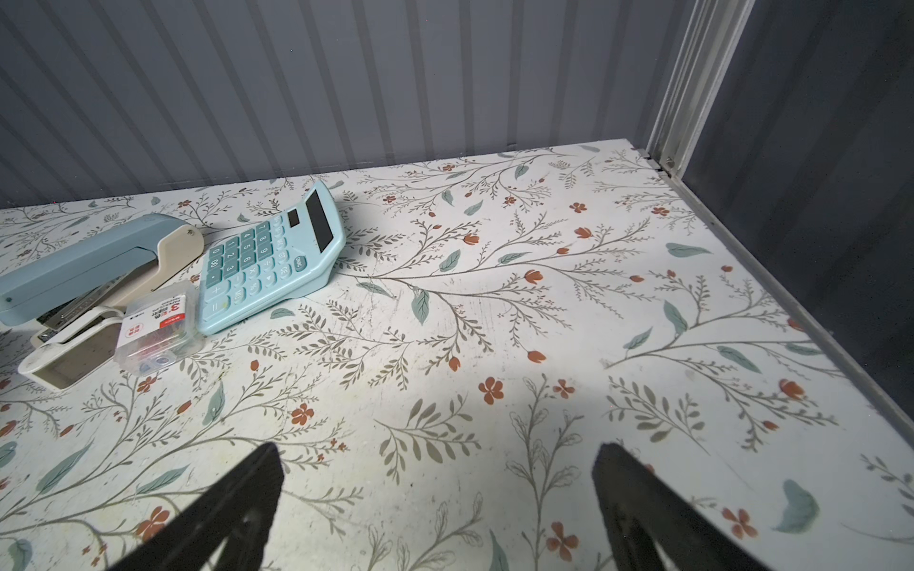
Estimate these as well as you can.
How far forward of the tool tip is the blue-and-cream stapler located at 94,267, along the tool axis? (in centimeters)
19.2 cm
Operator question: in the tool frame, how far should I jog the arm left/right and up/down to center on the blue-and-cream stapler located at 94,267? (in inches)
left by 12.2 in and down by 1.2 in
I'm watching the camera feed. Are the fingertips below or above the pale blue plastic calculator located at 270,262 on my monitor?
below
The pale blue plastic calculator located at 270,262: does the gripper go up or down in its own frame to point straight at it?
down
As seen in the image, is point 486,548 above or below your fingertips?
below
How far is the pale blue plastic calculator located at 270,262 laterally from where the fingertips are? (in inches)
left by 6.3 in
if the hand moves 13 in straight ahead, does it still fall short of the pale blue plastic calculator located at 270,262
no
